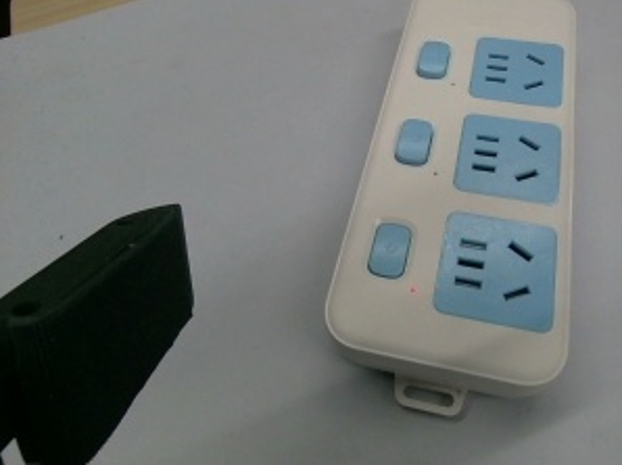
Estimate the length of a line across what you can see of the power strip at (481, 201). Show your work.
Physical span: about 7.0 cm
Edges: (356, 198), (571, 204)
Apparent span = sqrt((571 - 356)^2 + (204 - 198)^2) = 215 px
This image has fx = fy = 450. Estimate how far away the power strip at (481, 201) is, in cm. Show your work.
Depth = focal length * physical span / apparent span = 450 * 7.0 / 215 = 14.7 cm
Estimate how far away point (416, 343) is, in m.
0.129
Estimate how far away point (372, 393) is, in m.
0.150
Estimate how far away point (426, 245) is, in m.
0.143
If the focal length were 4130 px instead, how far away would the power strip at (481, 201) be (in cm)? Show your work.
Depth = focal length * physical span / apparent span = 4130 * 7.0 / 215 = 134.5 cm
